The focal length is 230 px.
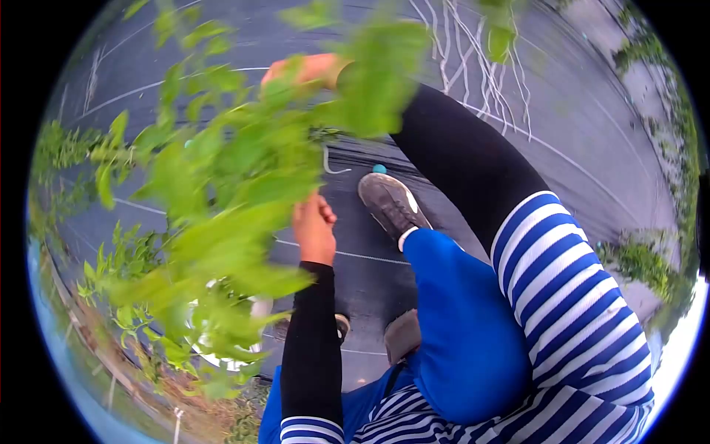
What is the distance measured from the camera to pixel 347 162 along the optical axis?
19.75 inches

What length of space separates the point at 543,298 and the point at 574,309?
2.7 centimetres

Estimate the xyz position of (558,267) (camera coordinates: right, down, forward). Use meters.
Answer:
(0.131, 0.029, 0.116)

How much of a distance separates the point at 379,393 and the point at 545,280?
0.43m

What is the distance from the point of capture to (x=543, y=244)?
0.13 metres

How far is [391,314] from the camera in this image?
0.70 m

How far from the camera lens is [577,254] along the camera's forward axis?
0.11 m

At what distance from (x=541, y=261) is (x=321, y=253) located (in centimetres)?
29.9

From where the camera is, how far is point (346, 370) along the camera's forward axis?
0.73 m

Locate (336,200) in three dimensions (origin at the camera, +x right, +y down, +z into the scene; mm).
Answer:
(-88, -68, 599)

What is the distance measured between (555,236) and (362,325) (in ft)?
2.17

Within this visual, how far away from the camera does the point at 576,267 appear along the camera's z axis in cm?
10.9

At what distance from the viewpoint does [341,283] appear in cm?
63.9

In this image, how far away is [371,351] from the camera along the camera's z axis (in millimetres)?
730

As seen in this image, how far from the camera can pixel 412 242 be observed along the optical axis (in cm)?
33.0

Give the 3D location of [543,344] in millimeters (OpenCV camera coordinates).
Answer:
(124, 84, 109)
